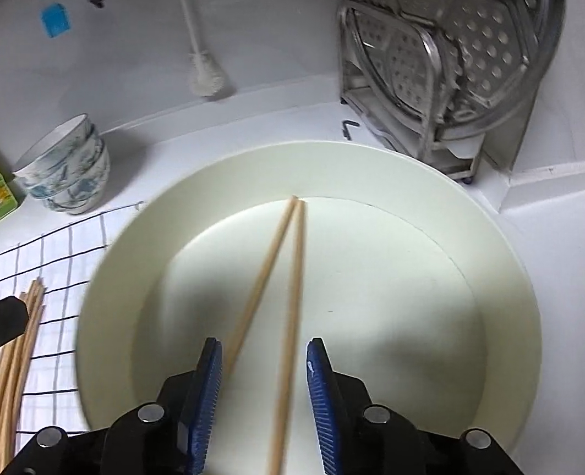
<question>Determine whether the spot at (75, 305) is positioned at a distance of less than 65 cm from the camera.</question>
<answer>Yep</answer>
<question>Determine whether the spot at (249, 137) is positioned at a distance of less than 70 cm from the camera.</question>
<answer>Yep</answer>
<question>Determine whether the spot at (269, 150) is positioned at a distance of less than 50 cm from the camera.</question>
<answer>Yep</answer>
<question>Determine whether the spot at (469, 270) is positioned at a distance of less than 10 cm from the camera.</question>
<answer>Nope</answer>
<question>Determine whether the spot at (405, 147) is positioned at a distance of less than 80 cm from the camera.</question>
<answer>Yep</answer>
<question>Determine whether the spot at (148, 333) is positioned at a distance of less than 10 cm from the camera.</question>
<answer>Nope</answer>
